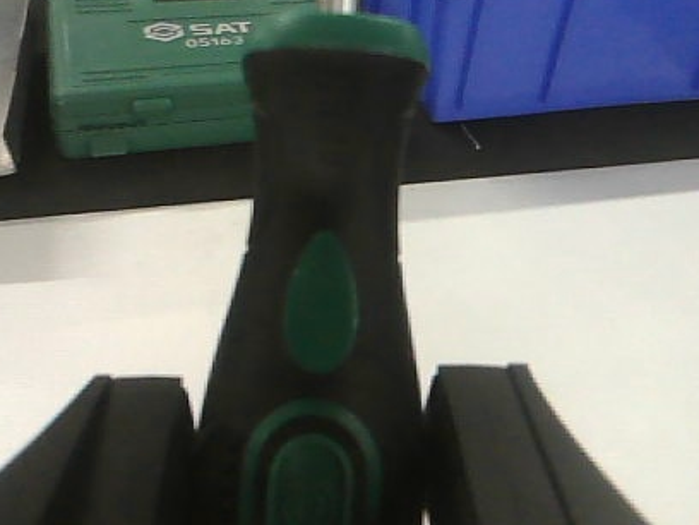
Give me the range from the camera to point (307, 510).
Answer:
100 mm
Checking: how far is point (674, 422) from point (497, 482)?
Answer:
641 mm
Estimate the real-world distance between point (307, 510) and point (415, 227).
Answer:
751 mm
